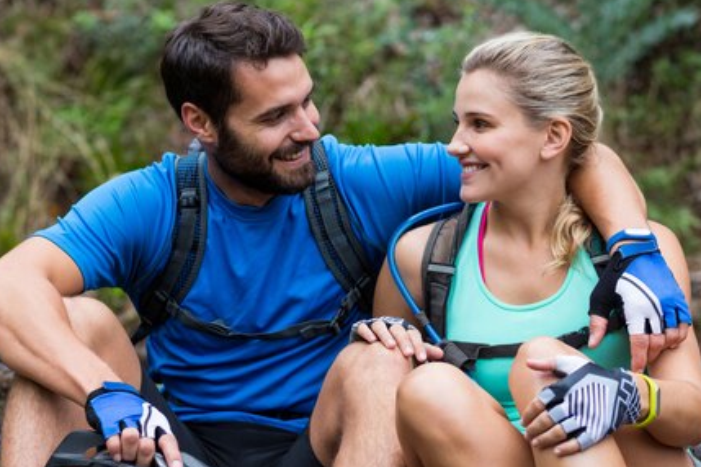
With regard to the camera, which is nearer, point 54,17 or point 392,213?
point 392,213

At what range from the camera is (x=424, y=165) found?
804 cm

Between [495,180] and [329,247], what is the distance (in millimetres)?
901

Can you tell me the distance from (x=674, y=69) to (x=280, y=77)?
7.74 metres

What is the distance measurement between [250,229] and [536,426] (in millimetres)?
1883

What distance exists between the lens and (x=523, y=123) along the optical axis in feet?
23.4

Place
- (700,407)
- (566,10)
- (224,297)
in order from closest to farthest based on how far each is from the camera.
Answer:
(700,407)
(224,297)
(566,10)

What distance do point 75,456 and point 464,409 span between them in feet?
3.17

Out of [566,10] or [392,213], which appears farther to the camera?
[566,10]

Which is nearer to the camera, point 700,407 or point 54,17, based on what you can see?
point 700,407

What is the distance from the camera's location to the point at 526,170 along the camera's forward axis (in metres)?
7.21

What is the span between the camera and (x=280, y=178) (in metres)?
7.79

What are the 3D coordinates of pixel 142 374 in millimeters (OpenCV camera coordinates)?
(-609, 415, 7900)

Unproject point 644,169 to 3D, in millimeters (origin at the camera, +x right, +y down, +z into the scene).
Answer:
(1624, -356, 14821)

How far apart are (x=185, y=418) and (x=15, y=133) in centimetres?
759

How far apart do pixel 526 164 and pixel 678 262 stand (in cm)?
48

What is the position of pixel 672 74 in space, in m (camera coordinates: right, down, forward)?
(1.83, -0.91, 15.29)

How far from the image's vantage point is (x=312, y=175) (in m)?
7.88

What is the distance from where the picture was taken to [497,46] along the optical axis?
722 cm

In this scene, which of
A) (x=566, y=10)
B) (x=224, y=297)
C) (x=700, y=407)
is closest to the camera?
(x=700, y=407)

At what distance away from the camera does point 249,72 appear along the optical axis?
7826 mm

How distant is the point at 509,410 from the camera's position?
7014 mm

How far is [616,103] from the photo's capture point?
15.2m
